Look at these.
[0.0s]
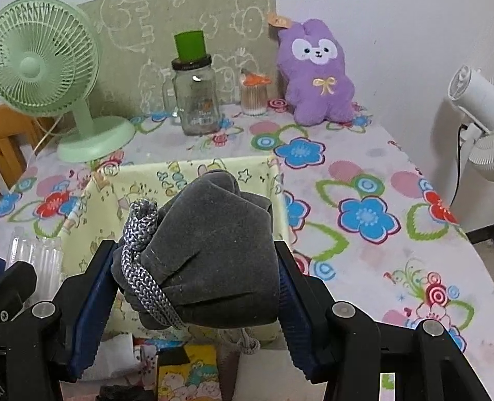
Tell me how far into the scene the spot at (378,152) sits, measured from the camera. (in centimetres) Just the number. 48.2
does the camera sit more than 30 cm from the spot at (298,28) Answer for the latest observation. yes
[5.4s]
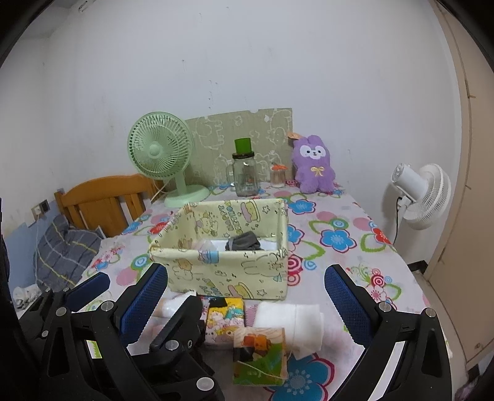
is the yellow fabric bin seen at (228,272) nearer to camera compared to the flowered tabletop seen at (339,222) yes
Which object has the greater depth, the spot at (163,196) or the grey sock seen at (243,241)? spot at (163,196)
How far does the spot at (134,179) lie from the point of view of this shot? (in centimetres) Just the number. 73.5
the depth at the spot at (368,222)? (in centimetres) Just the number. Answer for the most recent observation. 39.9
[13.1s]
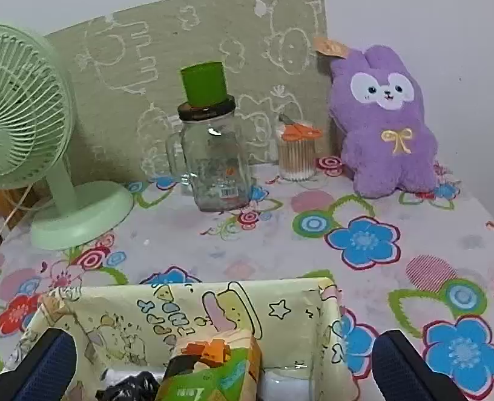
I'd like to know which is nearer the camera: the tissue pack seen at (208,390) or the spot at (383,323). tissue pack seen at (208,390)
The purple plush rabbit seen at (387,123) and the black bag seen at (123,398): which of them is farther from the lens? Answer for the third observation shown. purple plush rabbit
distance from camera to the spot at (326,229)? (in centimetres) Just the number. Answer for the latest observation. 42.0
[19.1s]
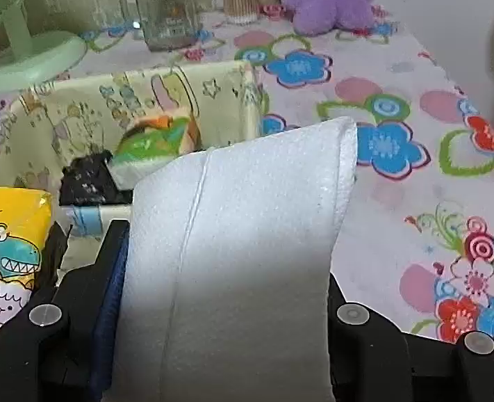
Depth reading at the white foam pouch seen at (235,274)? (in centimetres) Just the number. 8.2
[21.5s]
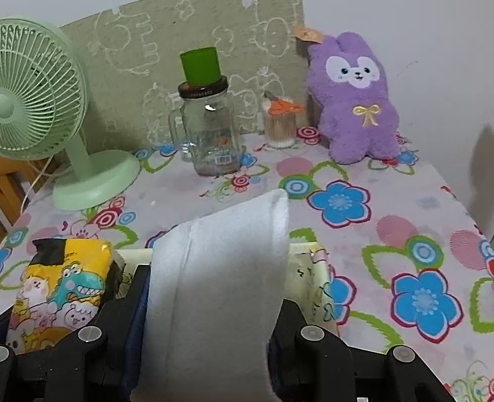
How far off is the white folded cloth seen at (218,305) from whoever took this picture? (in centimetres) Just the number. 8.2
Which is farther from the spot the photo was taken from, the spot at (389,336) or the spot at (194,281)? spot at (389,336)
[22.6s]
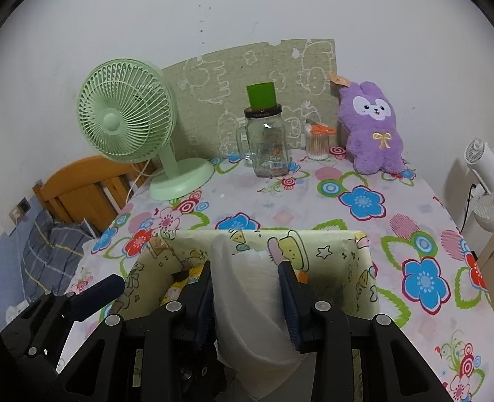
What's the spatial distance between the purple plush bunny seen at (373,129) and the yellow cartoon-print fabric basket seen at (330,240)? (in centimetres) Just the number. 31.3
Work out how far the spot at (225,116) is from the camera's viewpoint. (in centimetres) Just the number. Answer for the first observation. 62.9
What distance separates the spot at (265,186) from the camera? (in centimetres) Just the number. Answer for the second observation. 68.4
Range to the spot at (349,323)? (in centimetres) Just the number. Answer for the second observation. 7.1
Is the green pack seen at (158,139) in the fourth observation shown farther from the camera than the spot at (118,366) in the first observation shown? yes
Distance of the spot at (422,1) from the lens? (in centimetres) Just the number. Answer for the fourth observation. 67.4
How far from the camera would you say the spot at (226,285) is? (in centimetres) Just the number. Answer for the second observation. 25.1
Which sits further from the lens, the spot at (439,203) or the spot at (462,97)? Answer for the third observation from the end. spot at (462,97)
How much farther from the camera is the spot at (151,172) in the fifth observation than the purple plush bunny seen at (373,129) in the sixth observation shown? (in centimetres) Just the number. 17.3
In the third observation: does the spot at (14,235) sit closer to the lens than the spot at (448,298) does no
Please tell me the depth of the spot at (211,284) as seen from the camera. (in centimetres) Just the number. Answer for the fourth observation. 8.3
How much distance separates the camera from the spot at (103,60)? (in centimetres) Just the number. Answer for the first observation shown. 59.0
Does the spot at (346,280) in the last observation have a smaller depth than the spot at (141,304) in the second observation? no
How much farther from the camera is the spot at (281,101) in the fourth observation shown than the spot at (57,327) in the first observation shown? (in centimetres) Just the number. 37.8
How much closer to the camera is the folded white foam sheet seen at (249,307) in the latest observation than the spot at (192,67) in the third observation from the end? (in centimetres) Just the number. 23.8
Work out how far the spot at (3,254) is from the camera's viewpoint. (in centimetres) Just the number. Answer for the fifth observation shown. 36.8
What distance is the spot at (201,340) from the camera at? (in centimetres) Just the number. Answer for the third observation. 22.6
